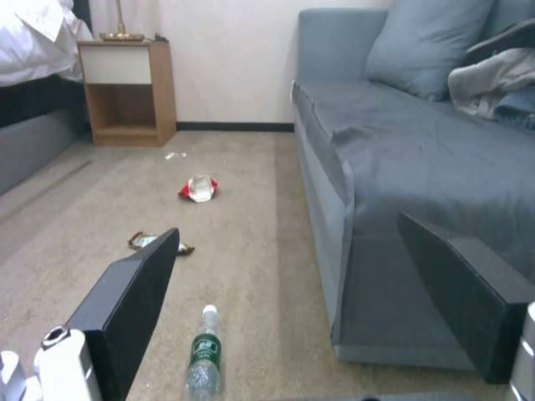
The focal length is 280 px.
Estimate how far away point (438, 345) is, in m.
0.439
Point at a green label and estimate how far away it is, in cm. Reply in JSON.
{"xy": [204, 357], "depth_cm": 48.0}
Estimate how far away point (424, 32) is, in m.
1.062
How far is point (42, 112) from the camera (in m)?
1.346
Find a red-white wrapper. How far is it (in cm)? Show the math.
Position in the image: (198, 188)
Opposite edges: (187, 182), (213, 196)
Span in the image = √((213 − 187)² + (196 − 182)²) = 30 px
Actual span ≈ 11.1 cm
Distance = focal length × actual span ÷ span in the image = 280 × 11.1 ÷ 30 = 103.6 cm
